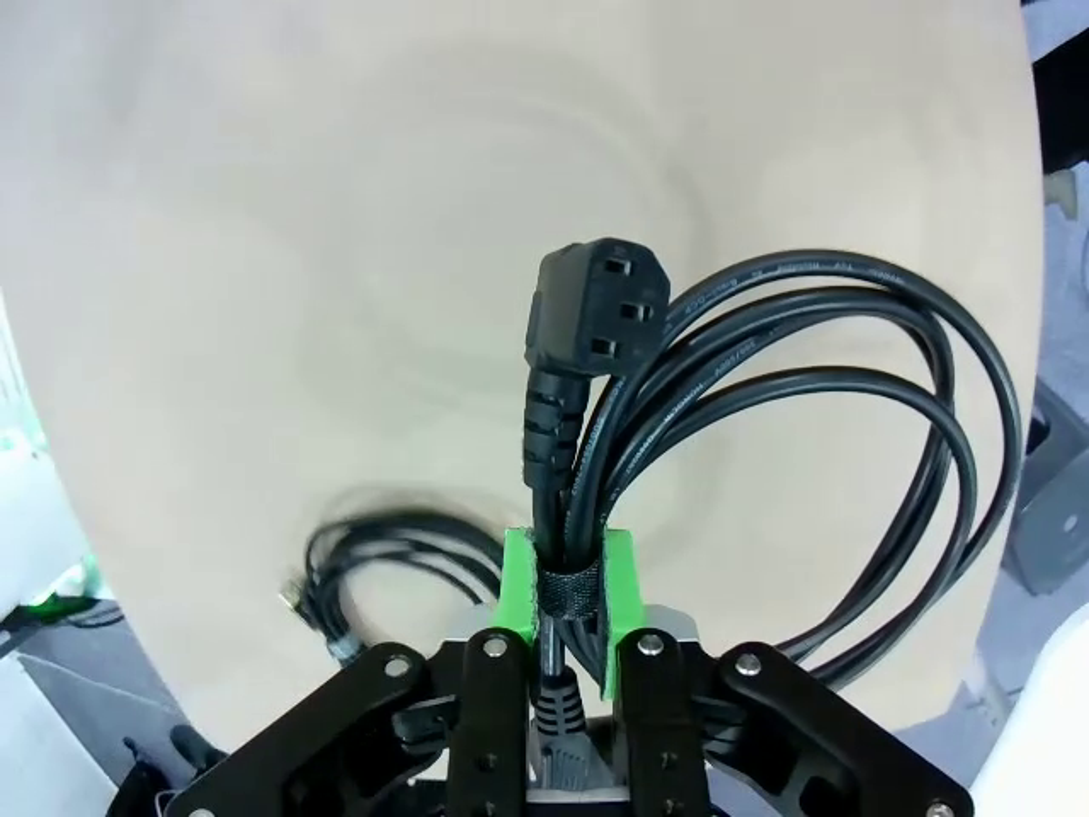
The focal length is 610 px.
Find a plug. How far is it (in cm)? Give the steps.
Location: (603, 290)
Endpoints: (586, 377), (611, 238)
Apparent size = √((611 - 586)² + (377 - 238)²) = 141 px
Real size ≈ 2.6 cm
Depth = focal length · real size / apparent size = 610 · 2.6 / 141 = 11.2 cm
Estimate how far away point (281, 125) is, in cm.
23.5
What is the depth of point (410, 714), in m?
0.09
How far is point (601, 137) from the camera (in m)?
0.23
